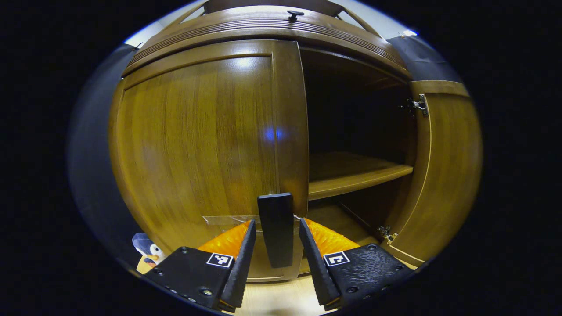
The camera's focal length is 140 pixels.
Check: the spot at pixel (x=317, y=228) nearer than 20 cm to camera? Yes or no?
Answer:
Yes.
